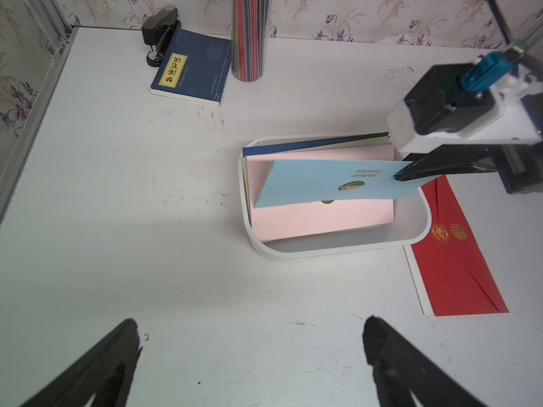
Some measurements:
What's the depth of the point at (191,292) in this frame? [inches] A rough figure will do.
About 11 inches from the camera.
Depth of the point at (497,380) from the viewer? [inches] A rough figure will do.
12 inches or so.
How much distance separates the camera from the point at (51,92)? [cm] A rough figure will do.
It's about 38 centimetres away.
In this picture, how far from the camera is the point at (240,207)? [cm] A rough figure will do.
The depth is 34 centimetres.
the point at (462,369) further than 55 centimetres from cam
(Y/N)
N
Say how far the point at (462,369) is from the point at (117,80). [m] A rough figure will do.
Straight line: 0.67 metres.
